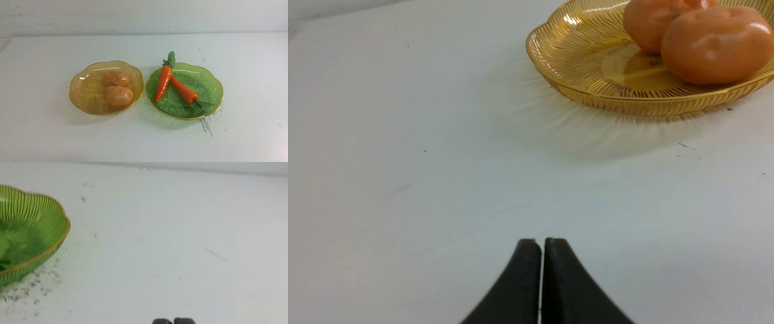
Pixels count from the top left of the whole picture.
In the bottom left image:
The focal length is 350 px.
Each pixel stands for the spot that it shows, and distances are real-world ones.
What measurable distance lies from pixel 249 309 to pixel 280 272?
95 millimetres

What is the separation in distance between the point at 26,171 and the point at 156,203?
0.27 m

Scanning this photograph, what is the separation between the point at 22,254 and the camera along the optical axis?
1.397 feet

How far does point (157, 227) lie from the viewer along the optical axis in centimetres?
51.5

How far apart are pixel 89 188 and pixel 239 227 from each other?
10.81 inches

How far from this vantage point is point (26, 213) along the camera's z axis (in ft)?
1.62

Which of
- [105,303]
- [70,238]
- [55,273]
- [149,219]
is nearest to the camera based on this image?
[105,303]

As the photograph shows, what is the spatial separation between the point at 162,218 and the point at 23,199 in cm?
20.2

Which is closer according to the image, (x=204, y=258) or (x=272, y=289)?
(x=272, y=289)

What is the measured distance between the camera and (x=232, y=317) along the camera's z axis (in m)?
0.35

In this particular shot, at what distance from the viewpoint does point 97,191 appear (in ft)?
2.04

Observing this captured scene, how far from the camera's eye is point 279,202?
630mm

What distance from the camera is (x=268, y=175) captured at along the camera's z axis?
76.4 centimetres

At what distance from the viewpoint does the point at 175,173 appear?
0.73 m

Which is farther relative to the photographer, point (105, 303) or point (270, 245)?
point (270, 245)

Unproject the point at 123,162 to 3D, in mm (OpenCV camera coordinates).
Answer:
(-44, -173, 762)

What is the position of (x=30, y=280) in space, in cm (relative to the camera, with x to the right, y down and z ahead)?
(-12.2, 4.1, 38.5)
